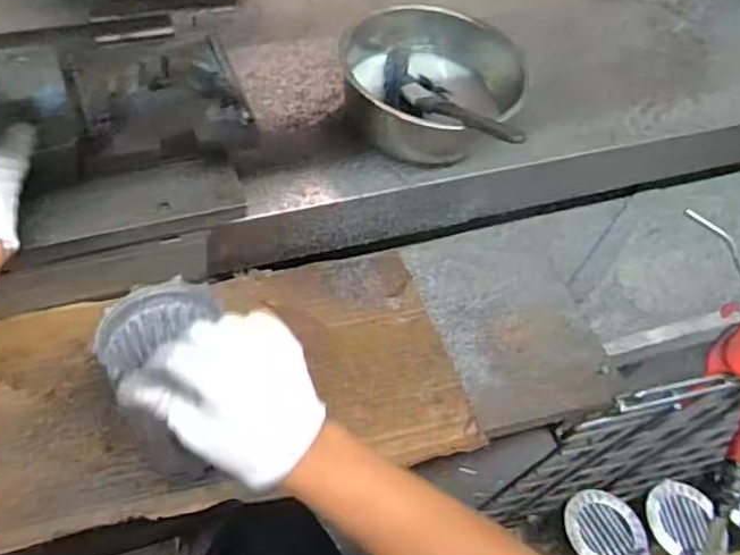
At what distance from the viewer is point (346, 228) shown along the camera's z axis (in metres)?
0.69

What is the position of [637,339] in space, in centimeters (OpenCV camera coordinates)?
(27.8, 6.5, 74.3)

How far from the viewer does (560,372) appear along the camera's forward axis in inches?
25.52

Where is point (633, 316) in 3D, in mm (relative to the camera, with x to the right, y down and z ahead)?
(295, 43, 796)

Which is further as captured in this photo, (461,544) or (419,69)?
(419,69)

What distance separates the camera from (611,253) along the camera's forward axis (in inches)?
34.05

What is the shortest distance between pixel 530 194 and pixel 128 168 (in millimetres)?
467

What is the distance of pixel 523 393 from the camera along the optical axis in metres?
0.63

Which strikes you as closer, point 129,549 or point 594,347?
point 594,347

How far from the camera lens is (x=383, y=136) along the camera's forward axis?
678mm

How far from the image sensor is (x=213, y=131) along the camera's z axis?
1.907 feet

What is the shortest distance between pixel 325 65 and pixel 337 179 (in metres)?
0.17

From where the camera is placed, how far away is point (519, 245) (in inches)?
28.90

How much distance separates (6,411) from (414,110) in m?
0.48

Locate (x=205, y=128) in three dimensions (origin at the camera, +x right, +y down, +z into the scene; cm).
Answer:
(-14.8, -13.4, 57.9)

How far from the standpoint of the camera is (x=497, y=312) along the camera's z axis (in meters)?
0.68

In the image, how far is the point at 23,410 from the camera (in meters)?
0.52

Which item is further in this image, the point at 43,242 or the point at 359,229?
the point at 359,229

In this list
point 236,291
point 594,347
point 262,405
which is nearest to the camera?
point 262,405

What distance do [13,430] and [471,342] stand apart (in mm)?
417

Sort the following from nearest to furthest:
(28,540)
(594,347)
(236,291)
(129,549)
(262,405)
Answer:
(262,405)
(28,540)
(236,291)
(594,347)
(129,549)

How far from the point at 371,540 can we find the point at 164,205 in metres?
0.31

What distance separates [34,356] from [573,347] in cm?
50.2
